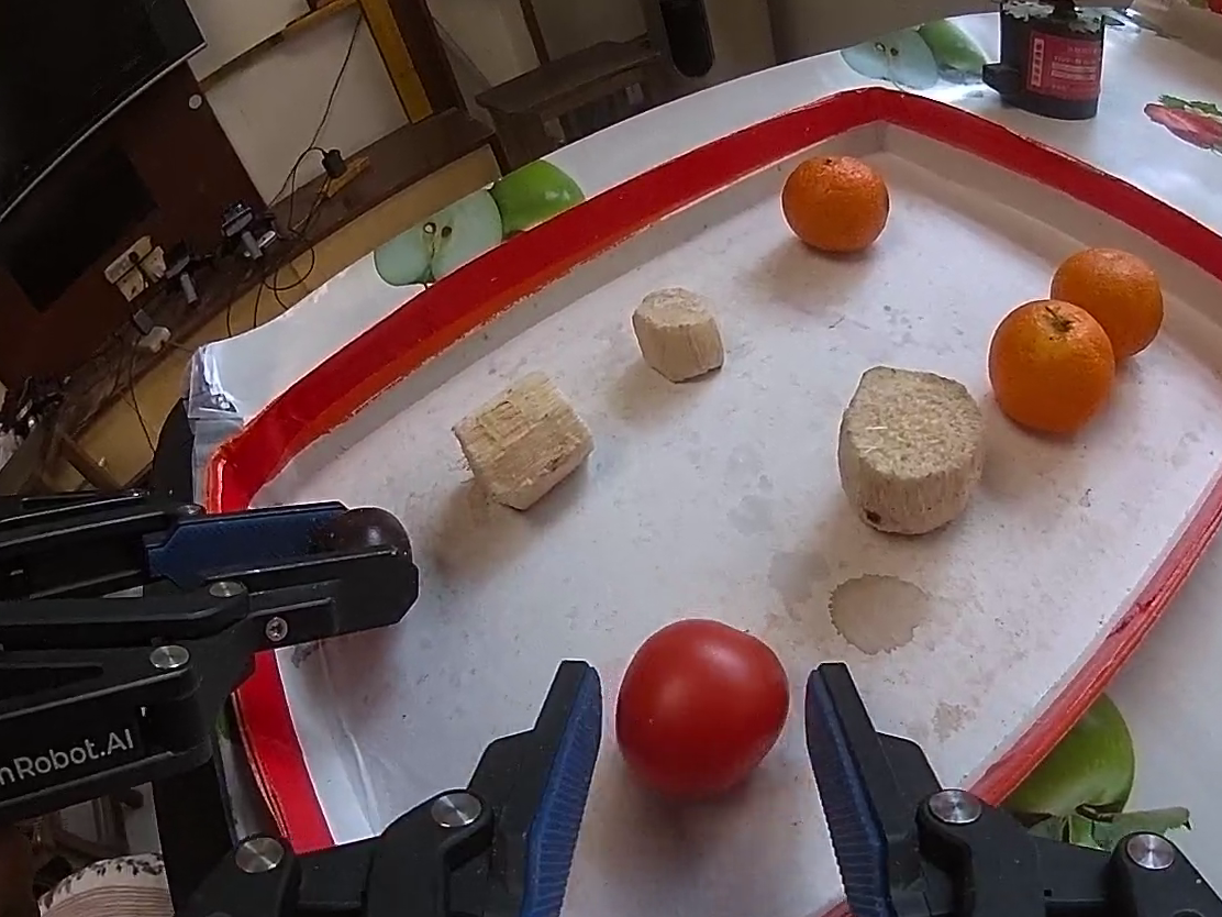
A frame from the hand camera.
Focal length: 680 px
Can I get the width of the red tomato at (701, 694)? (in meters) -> Close to 0.029 m.
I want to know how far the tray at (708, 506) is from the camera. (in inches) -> 6.7 in.
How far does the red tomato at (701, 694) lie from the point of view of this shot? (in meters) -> Depth: 0.111 m.
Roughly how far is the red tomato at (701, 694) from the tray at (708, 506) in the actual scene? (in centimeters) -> I get 6.7 cm.
